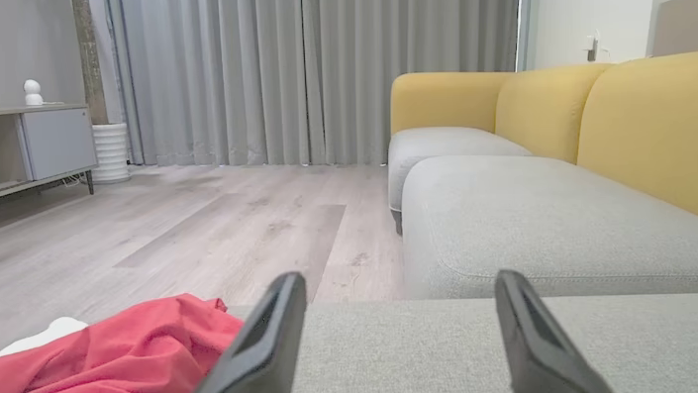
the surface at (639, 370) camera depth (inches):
12.7
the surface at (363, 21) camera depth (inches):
142.8
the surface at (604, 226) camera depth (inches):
29.7
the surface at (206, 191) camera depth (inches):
113.1
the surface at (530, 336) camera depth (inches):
3.3
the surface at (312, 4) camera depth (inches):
142.8
